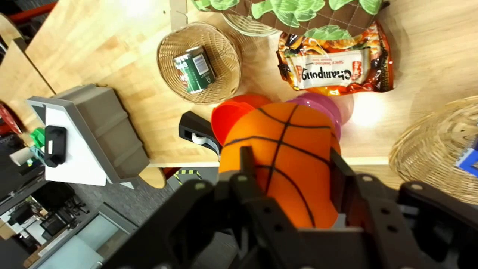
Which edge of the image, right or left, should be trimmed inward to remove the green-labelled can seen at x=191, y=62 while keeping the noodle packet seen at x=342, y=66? left
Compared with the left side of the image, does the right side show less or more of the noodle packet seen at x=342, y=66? more
